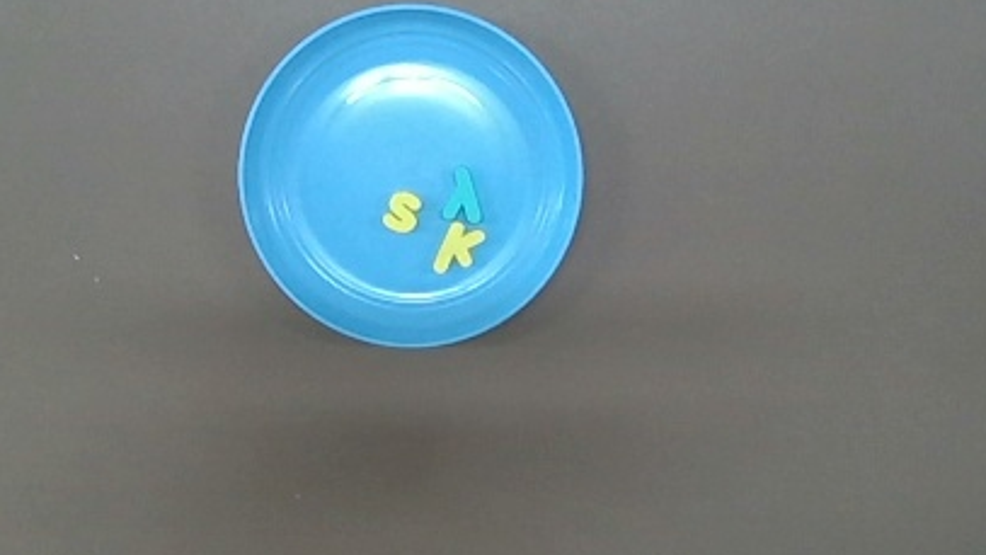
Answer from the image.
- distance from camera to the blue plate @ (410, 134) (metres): 0.553
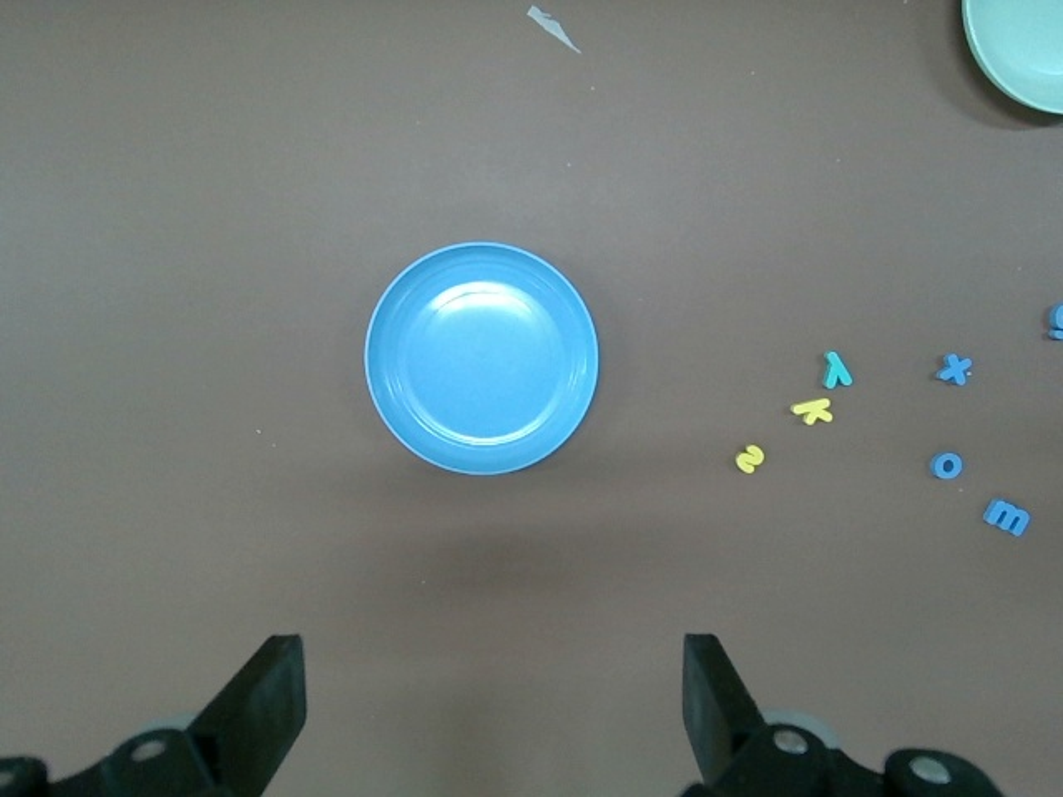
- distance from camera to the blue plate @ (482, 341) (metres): 0.560
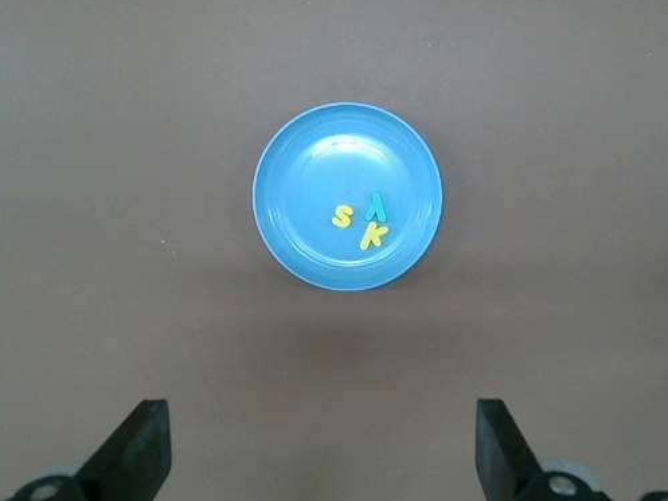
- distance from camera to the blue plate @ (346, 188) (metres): 0.559
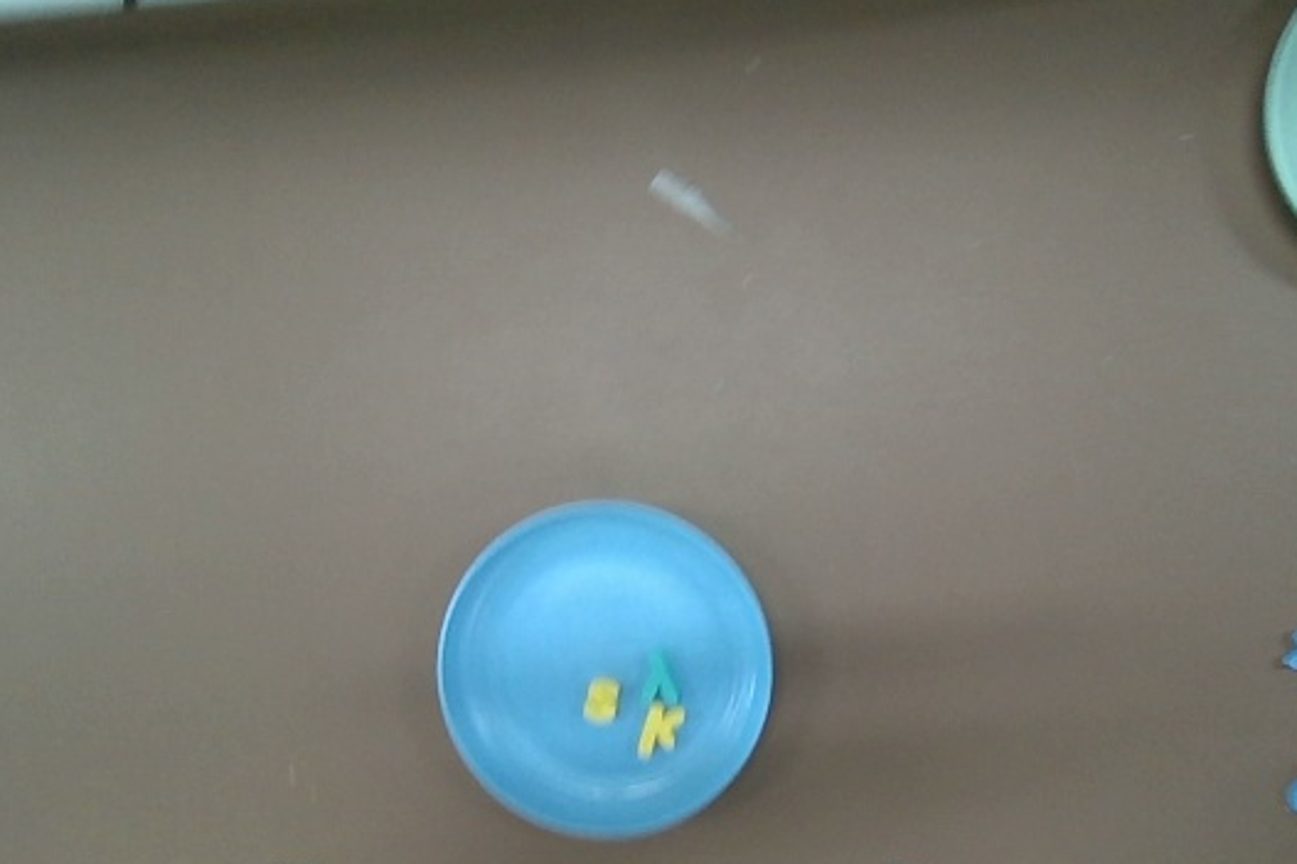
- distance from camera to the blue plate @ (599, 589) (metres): 0.577
